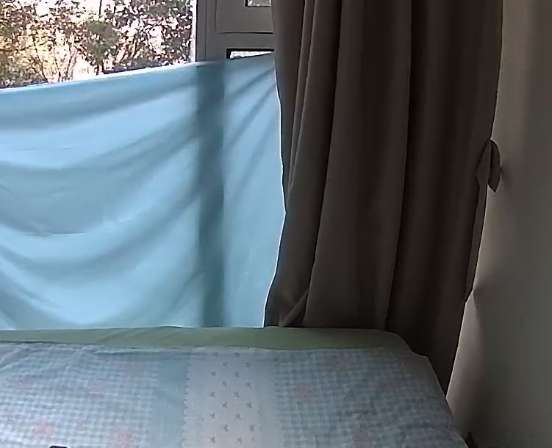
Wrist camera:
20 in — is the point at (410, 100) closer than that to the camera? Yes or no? no
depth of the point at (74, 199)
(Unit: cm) Maybe 115.2 cm.
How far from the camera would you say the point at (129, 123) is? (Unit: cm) It's roughly 111.1 cm from the lens.
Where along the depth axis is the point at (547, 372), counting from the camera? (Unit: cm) I'd say 71.1 cm.
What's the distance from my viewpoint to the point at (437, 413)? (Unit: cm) I'd say 80.6 cm.
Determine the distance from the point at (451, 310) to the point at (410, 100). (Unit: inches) I'd say 19.8 in.
